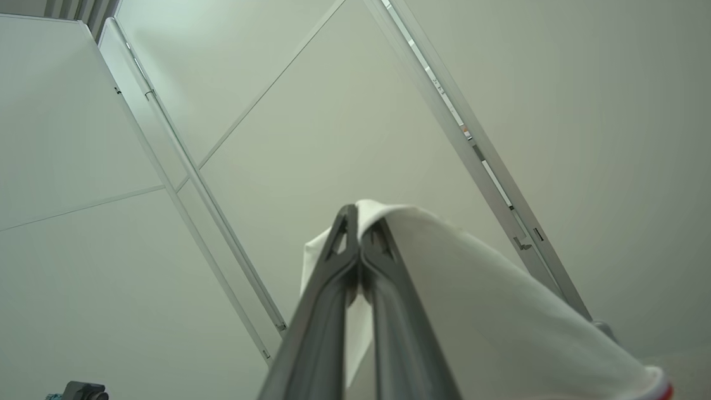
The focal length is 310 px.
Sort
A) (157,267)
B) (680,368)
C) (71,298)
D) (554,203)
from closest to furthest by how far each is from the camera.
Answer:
1. (680,368)
2. (554,203)
3. (71,298)
4. (157,267)

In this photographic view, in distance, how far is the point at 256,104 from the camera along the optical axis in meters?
0.992

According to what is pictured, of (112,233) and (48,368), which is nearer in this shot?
(48,368)

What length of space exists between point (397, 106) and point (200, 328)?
3.256 ft

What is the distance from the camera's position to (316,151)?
3.057 feet

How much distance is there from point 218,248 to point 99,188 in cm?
44.9

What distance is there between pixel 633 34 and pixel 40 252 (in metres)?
1.521

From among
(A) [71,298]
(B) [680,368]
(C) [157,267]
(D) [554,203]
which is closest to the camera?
(B) [680,368]

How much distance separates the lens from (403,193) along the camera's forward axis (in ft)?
2.743

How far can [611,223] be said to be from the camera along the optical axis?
0.633 metres

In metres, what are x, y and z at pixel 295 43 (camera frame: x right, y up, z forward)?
(-0.168, 0.442, 0.860)

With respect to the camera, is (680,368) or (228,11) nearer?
(680,368)

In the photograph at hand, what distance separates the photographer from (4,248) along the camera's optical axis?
785 millimetres

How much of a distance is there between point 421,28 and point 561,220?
52.9 centimetres

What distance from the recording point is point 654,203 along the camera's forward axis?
1.926 ft

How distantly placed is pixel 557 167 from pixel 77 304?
1314 millimetres

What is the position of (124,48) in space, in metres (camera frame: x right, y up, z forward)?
(-0.934, 0.613, 1.193)

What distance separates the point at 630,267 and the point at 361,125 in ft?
2.212

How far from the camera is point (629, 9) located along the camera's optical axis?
52.4 cm

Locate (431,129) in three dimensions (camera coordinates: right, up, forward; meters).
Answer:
(0.185, 0.171, 0.755)

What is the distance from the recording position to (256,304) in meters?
1.201

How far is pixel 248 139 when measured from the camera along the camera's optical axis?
104.3cm

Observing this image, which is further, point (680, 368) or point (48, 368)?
point (48, 368)
